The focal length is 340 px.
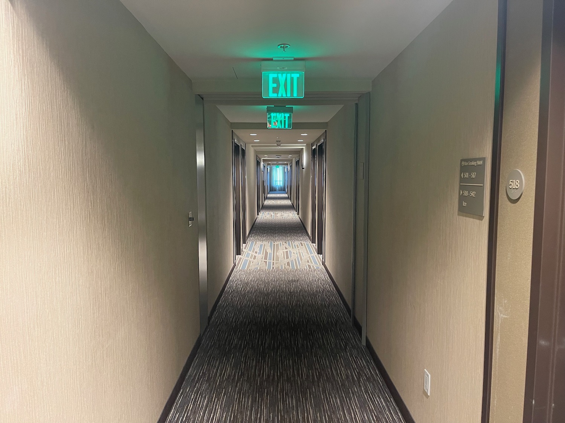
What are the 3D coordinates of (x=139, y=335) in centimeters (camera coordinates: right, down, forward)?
(-78, 68, 188)

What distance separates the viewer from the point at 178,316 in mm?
2590

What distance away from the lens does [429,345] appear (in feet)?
6.31

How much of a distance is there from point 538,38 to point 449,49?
617 mm

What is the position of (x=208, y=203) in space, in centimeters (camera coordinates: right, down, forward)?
(-81, -9, 375)

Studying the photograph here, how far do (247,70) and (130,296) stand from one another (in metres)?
1.87

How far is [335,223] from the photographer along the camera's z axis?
16.1 feet

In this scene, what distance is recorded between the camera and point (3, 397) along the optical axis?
3.09ft

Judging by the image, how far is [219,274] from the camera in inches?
175

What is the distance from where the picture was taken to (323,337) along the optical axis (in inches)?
133

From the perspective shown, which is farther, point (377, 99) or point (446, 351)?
point (377, 99)

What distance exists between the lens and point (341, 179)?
14.6 ft

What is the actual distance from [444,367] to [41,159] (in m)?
1.98

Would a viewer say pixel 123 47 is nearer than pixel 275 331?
Yes

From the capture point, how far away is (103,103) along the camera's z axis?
1488 millimetres

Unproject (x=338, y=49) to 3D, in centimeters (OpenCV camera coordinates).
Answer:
(37, -107, 227)

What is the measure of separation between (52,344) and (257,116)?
4310 mm

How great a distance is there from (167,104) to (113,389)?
67.9 inches

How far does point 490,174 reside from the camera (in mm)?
1363

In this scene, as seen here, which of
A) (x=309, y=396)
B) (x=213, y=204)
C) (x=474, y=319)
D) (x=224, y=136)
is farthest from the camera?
(x=224, y=136)

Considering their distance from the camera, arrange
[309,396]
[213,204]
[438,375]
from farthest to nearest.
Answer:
1. [213,204]
2. [309,396]
3. [438,375]

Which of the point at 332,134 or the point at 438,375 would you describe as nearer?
the point at 438,375

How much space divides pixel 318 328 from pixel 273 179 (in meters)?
29.2
